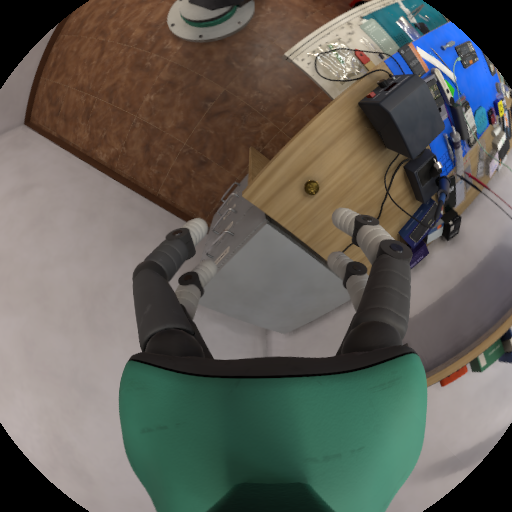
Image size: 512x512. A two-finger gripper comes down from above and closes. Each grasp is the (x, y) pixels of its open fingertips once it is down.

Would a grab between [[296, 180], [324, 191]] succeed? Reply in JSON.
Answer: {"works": true}

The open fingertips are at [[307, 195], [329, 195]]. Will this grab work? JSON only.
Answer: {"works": false, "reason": "slips"}

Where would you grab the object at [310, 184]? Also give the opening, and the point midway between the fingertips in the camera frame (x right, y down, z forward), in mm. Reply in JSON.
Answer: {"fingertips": [[301, 192], [320, 179]], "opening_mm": 56, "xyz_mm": [125, -160, 386]}

